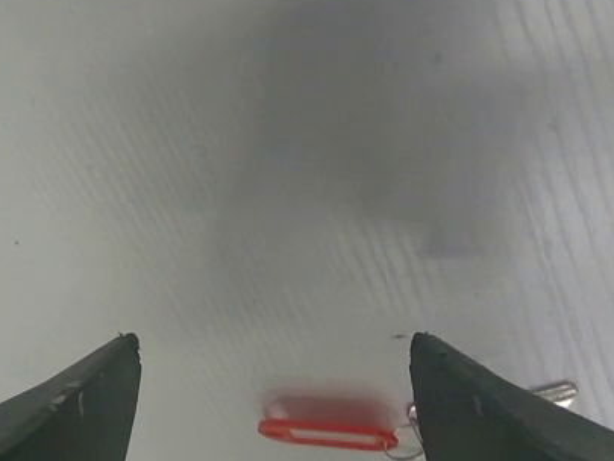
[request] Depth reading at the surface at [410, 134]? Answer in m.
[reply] Approximately 0.165 m.
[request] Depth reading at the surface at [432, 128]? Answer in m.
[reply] Approximately 0.163 m.
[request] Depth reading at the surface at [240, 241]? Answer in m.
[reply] Approximately 0.188 m.
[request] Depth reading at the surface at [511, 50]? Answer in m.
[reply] Approximately 0.152 m.
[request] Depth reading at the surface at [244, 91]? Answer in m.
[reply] Approximately 0.169 m.
